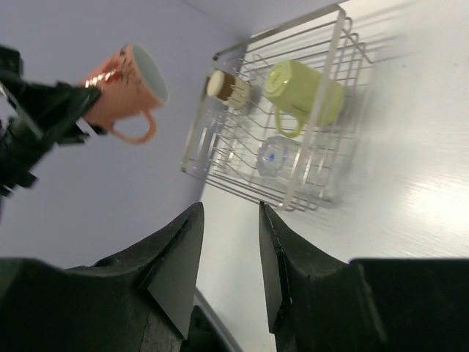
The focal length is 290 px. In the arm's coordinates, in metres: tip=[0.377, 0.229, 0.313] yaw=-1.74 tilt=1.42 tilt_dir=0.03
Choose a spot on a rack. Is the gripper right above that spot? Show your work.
Rack: at (330, 67)
Where the gripper would land: (459, 263)
Gap right in the picture ≈ -0.052 m
Gap up in the picture ≈ 0.270 m
Picture right, in the arm's axes = (cos(yaw), sin(yaw)) = (cos(-1.74), sin(-1.74)) = (-0.168, -0.986)
Picture up, in the arm's axes = (-sin(yaw), cos(yaw)) = (0.986, -0.168)
Move = gap right × picture right + gap up × picture up = -0.052 × (-0.168, -0.986) + 0.270 × (0.986, -0.168) = (0.275, 0.006) m
Goal = tip + move = (0.377, 0.229) + (0.275, 0.006) = (0.652, 0.235) m
Length of the move = √(0.275² + 0.006²) = 0.275 m
Lined up (within 0.02 m)? 0.275 ≥ 0.02, so no
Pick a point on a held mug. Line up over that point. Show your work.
Held mug: at (124, 88)
Where the gripper would land: (459, 263)
Gap right in the picture ≈ -0.167 m
Gap up in the picture ≈ 0.184 m
Picture right, in the arm's axes = (cos(yaw), sin(yaw)) = (cos(-1.74), sin(-1.74)) = (-0.168, -0.986)
Picture up, in the arm's axes = (-sin(yaw), cos(yaw)) = (0.986, -0.168)
Move = gap right × picture right + gap up × picture up = -0.167 × (-0.168, -0.986) + 0.184 × (0.986, -0.168) = (0.209, 0.134) m
Goal = tip + move = (0.377, 0.229) + (0.209, 0.134) = (0.586, 0.363) m
Length of the move = √(0.209² + 0.134²) = 0.248 m
Lined up before the move (within 0.02 m)? 0.248 ≥ 0.02, so no
